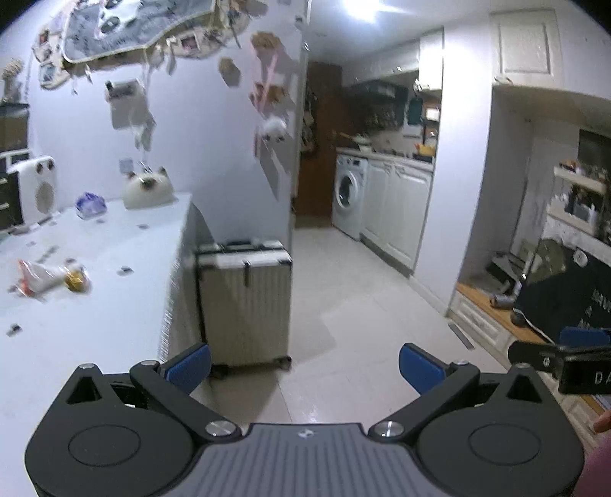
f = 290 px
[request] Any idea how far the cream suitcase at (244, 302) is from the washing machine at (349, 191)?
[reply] About 210.5 cm apart.
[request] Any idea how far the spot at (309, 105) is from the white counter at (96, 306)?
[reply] About 317.9 cm apart.
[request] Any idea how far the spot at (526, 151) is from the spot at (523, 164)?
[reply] About 9.2 cm apart.
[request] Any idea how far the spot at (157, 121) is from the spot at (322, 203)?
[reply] About 263.8 cm apart.
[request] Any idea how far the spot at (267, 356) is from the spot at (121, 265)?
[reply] About 84.9 cm apart.
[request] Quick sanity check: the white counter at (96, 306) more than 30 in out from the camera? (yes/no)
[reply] no
